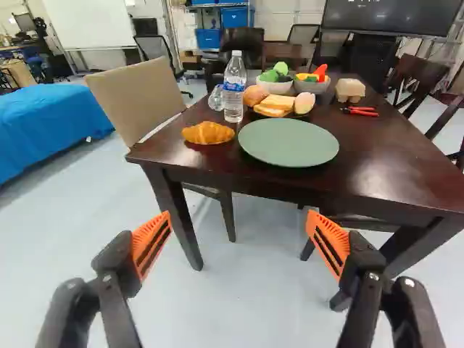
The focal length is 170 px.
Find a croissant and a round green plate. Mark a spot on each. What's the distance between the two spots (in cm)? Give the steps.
Croissant: at (207, 133), depth: about 44.7 cm
Round green plate: at (288, 143), depth: about 45.9 cm
Gap across the image: about 21.3 cm
Depth gap = 45.9 - 44.7 = 1.2 cm
Straight-line distance = sqrt(gap across the image^2 + depth gap^2) = sqrt(21.3^2 + 1.2^2) = 21.3 cm
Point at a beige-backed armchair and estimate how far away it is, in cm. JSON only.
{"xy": [138, 97], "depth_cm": 73.5}
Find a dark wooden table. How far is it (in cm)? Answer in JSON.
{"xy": [376, 163], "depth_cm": 39.5}
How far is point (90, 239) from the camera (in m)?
1.014
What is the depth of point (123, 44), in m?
3.437
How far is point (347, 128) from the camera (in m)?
0.535
